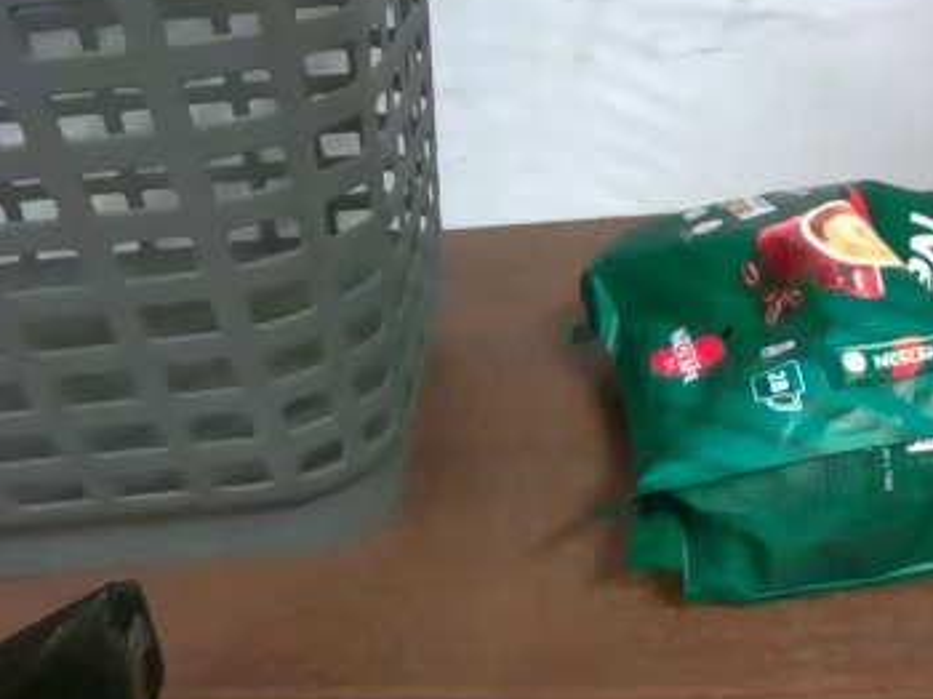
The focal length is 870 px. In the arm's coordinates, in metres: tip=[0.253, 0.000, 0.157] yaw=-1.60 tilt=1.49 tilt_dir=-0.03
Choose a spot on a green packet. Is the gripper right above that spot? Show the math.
Green packet: at (894, 430)
Going straight down, the gripper lands: below the picture
Error right in the picture ≈ 0.090 m
Error up in the picture ≈ 0.157 m
Picture right, in the arm's axes = (cos(yaw), sin(yaw)) = (cos(-1.60), sin(-1.60)) = (-0.029, -1.000)
Picture up, in the arm's axes = (-sin(yaw), cos(yaw)) = (1.000, -0.029)
Move = error right × picture right + error up × picture up = 0.090 × (-0.029, -1.000) + 0.157 × (1.000, -0.029) = (0.154, -0.095) m
Target = tip + move = (0.253, 0.000) + (0.154, -0.095) = (0.407, -0.095) m
Distance to move = √(0.154² + (-0.095)²) = 0.181 m
Lined up (within 0.02 m)? 0.181 ≥ 0.02, so no
